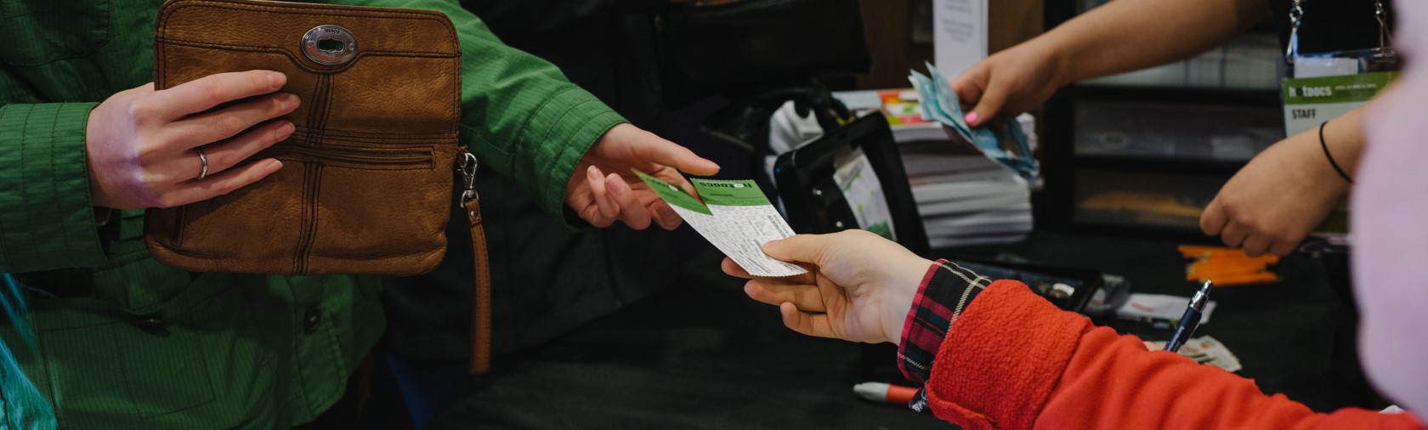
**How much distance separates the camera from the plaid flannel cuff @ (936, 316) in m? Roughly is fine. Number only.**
0.99

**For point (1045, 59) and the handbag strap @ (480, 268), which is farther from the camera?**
point (1045, 59)

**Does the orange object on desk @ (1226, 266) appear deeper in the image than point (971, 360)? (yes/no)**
Yes.

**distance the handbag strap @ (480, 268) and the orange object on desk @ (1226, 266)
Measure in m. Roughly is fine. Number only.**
1.04

